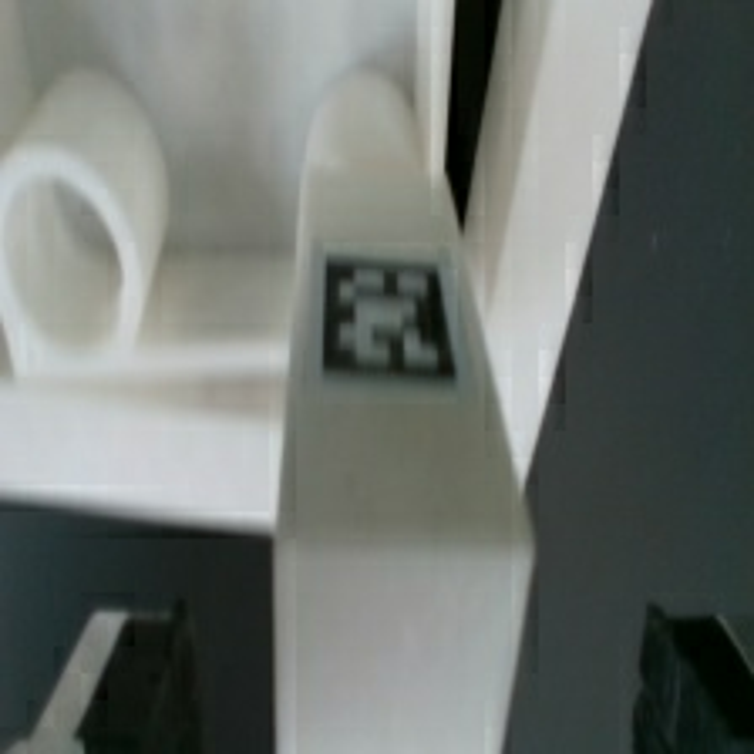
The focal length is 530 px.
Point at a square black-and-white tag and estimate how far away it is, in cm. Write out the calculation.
Pixel: (388, 318)
Edge pixels: (325, 314), (446, 321)
Apparent size = √((446 − 325)² + (321 − 314)²) = 121 px
Real size ≈ 1.9 cm
Depth = focal length × real size / apparent size = 530 × 1.9 / 121 = 8.3 cm
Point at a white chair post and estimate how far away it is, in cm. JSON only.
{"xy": [398, 472], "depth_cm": 6.8}
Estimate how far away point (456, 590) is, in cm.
6.5
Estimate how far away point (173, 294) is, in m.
0.14
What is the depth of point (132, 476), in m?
0.14
